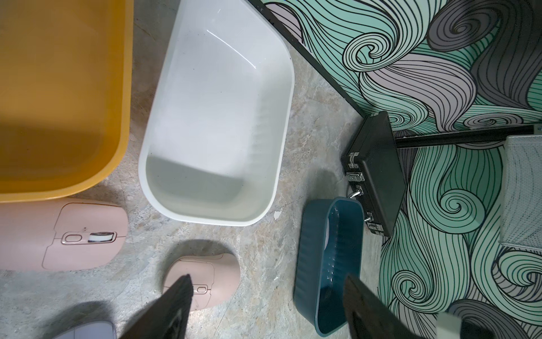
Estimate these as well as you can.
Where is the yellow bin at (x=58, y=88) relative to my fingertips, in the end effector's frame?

Left: 7.4 in / up: 2.9 in / forward: 4.9 in.

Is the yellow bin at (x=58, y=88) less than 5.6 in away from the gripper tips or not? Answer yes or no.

No.

